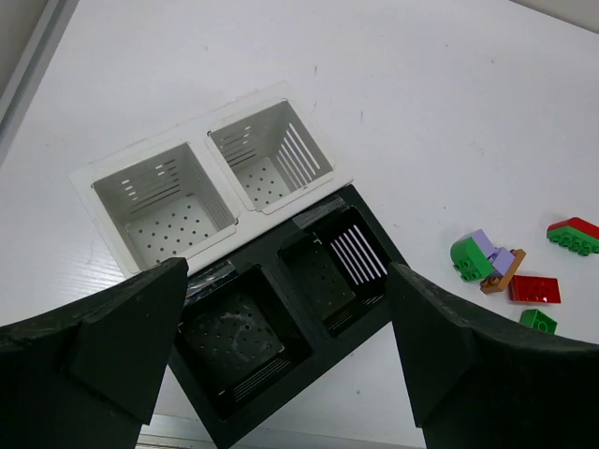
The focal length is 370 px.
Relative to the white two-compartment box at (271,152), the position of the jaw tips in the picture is lower.
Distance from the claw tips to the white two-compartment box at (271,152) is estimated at 26 cm.
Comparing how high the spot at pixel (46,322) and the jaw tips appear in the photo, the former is lower.
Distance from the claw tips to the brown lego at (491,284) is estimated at 37 cm.
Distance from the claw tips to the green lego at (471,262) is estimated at 35 cm.
